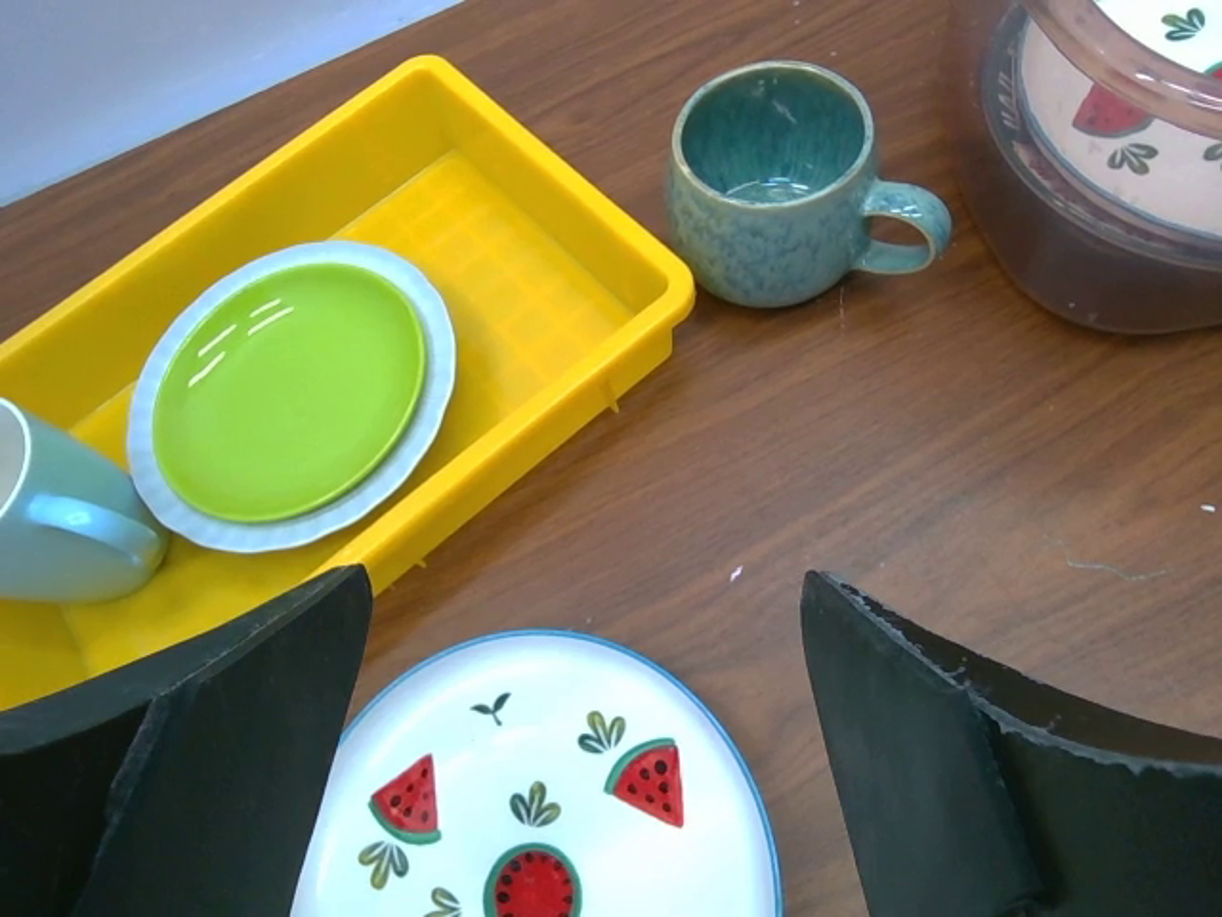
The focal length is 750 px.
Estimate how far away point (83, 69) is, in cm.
50.9
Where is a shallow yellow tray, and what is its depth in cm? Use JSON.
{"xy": [566, 300], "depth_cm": 42.3}
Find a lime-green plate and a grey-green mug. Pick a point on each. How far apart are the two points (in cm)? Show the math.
Lime-green plate: pixel (291, 390), depth ~ 38.7 cm
Grey-green mug: pixel (774, 186), depth ~ 42.1 cm
Offset across the image ~ 28.5 cm
Depth offset = 42.1 - 38.7 = 3.4 cm
Distance = sqrt(offset across the image**2 + depth offset**2) = sqrt(28.5**2 + 3.4**2) = 28.7 cm
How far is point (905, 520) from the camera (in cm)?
35.0
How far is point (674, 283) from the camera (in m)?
0.346
